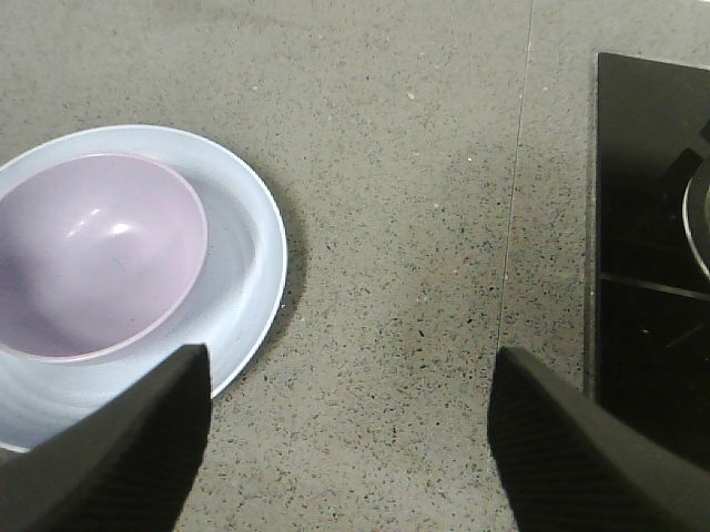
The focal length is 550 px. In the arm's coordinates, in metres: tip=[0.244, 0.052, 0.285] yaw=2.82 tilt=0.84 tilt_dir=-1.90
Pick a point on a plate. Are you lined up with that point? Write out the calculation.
Plate: pixel (230, 307)
Where the gripper would land, going straight down: (344, 470)
Error right in the image ≈ -0.072 m
Error up in the image ≈ 0.094 m
Image right, in the arm's axes = (cos(yaw), sin(yaw)) = (cos(2.82), sin(2.82)) = (-0.949, 0.316)
Image up, in the arm's axes = (-sin(yaw), cos(yaw)) = (-0.316, -0.949)
Move = error right · image right + error up · image up = -0.072 · (-0.949, 0.316) + 0.094 · (-0.316, -0.949) = (0.039, -0.112) m
Target = tip + move = (0.244, 0.052) + (0.039, -0.112) = (0.283, -0.060) m
Distance to move = √(0.039² + (-0.112)²) = 0.119 m
Lined up (within 0.02 m)? 0.119 ≥ 0.02, so no
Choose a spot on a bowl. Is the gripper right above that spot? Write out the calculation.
Bowl: pixel (104, 229)
Where the gripper would land, going straight down: (344, 470)
Error right in the image ≈ -0.162 m
Error up in the image ≈ 0.147 m
Image right, in the arm's axes = (cos(yaw), sin(yaw)) = (cos(2.82), sin(2.82)) = (-0.949, 0.316)
Image up, in the arm's axes = (-sin(yaw), cos(yaw)) = (-0.316, -0.949)
Move = error right · image right + error up · image up = -0.162 · (-0.949, 0.316) + 0.147 · (-0.316, -0.949) = (0.107, -0.191) m
Target = tip + move = (0.244, 0.052) + (0.107, -0.191) = (0.351, -0.139) m
Distance to move = √(0.107² + (-0.191)²) = 0.219 m
Lined up (within 0.02 m)? 0.219 ≥ 0.02, so no
